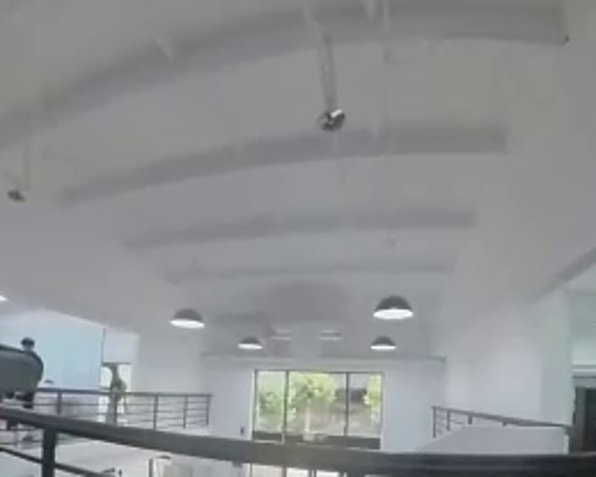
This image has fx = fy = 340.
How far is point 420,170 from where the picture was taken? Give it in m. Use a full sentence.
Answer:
Seen from the camera, point 420,170 lies at a depth of 4.2 meters.
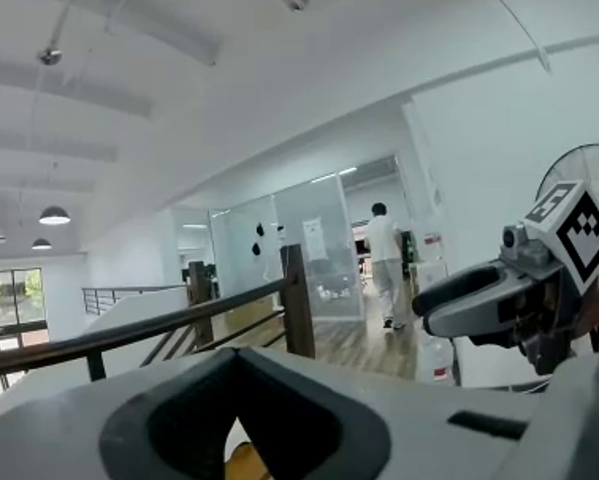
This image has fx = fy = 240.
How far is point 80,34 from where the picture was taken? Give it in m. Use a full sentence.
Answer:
Seen from the camera, point 80,34 lies at a depth of 1.3 meters.
